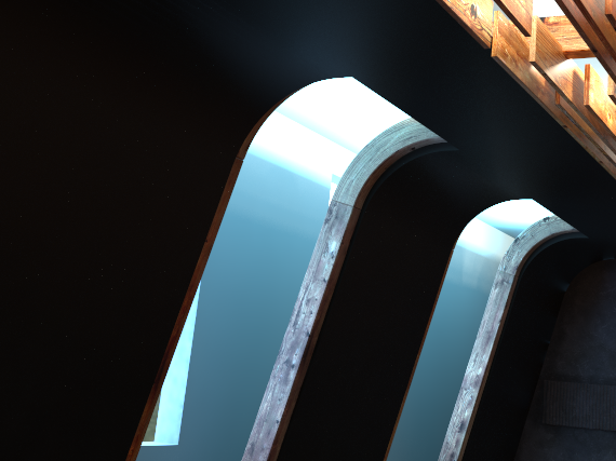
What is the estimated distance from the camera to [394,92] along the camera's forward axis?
192 inches

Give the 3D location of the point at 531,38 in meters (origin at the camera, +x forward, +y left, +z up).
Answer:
(3.83, -0.93, 0.79)

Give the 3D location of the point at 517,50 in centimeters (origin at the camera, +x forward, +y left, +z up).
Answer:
(404, -91, 78)

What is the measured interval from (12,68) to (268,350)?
4.19 meters

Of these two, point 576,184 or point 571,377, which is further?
point 571,377

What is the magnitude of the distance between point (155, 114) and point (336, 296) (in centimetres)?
226

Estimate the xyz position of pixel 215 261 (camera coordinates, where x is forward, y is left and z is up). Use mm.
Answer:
(6884, 651, -214)

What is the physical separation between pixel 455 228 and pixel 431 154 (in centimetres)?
143

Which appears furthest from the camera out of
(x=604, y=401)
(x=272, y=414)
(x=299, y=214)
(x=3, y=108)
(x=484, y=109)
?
(x=604, y=401)

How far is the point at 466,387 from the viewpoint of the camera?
9.01 m

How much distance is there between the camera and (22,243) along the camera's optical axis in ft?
13.1

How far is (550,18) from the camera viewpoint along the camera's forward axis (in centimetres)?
421

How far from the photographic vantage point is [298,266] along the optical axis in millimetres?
7858

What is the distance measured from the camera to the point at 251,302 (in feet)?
23.9

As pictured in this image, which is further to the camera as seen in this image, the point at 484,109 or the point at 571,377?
the point at 571,377

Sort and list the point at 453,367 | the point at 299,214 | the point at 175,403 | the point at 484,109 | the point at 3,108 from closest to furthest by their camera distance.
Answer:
the point at 3,108 → the point at 484,109 → the point at 175,403 → the point at 299,214 → the point at 453,367

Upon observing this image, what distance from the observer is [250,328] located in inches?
287

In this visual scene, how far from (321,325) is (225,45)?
245 centimetres

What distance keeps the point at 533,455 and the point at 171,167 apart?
22.8 ft

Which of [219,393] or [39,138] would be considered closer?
[39,138]

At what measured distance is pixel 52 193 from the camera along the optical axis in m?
4.05

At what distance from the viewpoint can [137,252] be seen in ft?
15.0

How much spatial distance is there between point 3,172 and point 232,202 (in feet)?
10.8
